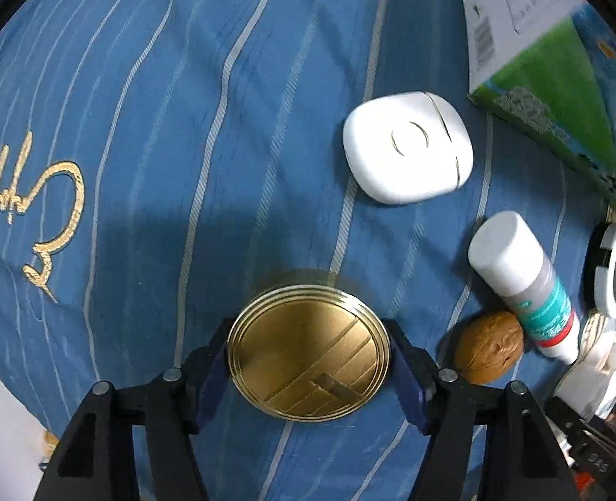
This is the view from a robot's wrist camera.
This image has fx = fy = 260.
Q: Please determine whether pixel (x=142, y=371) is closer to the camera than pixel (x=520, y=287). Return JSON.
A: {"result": false}
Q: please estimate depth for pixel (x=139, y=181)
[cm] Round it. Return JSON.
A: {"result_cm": 10}
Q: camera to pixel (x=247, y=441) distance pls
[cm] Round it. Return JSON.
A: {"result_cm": 12}
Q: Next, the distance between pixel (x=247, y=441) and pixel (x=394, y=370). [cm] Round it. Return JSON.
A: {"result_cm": 10}
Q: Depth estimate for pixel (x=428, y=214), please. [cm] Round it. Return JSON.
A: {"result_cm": 11}
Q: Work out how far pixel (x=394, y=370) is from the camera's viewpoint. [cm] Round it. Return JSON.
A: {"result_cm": 9}
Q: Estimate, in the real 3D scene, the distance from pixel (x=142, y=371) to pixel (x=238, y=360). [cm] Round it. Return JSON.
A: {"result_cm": 7}
